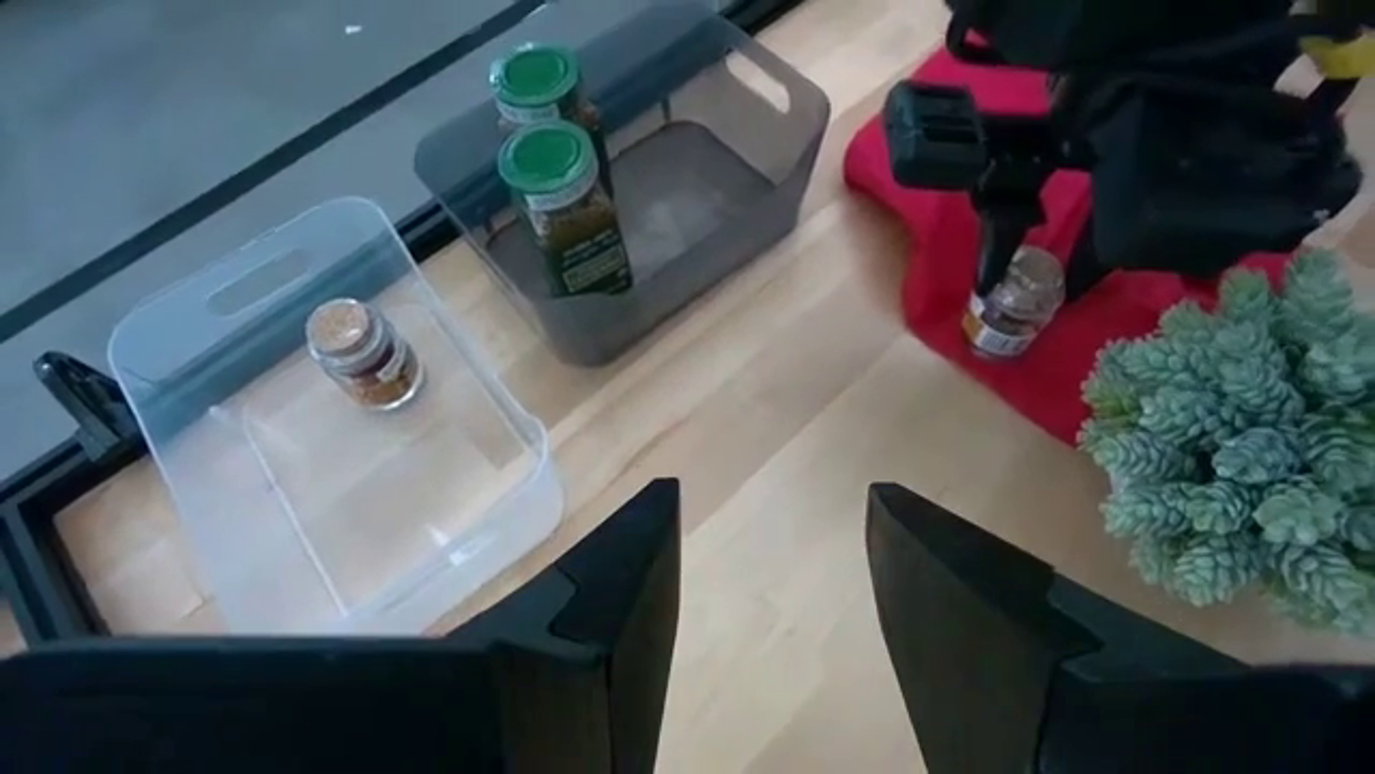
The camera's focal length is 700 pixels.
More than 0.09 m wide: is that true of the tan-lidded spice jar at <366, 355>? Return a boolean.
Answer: false
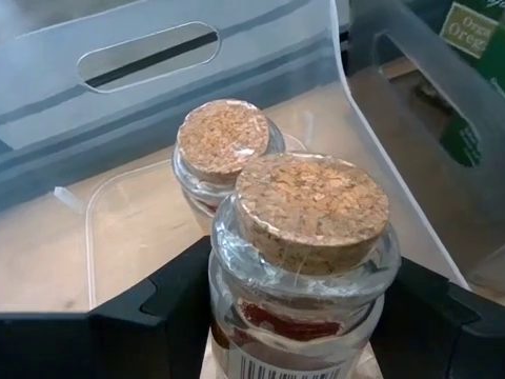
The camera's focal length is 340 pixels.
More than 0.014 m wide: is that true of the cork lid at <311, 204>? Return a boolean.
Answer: true
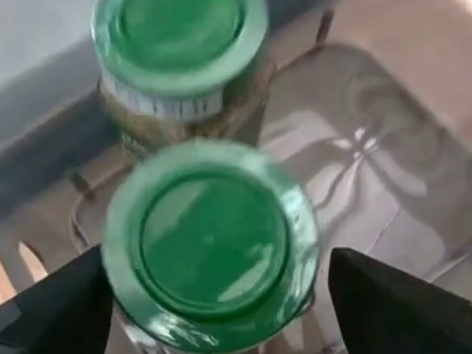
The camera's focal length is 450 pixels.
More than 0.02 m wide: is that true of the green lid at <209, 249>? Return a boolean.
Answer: true
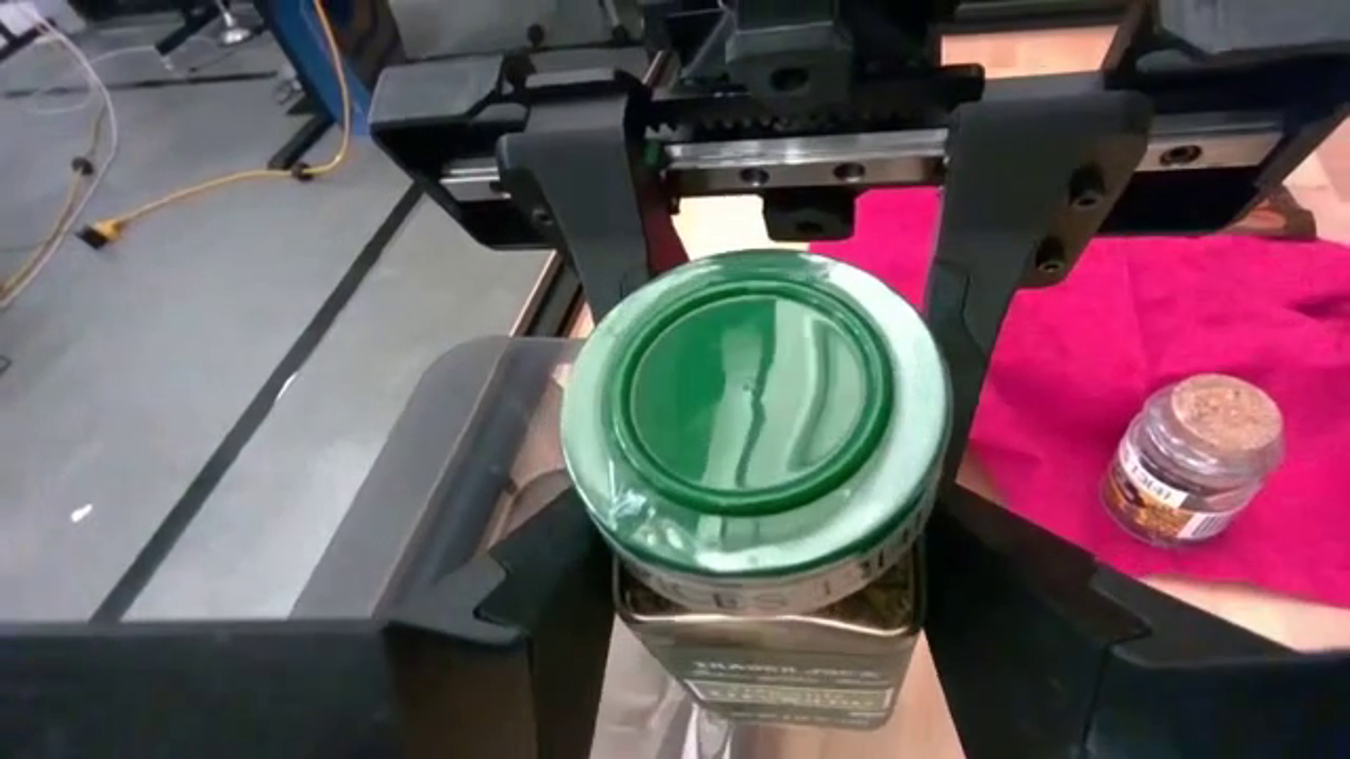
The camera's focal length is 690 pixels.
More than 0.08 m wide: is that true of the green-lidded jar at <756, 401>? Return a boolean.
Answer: false
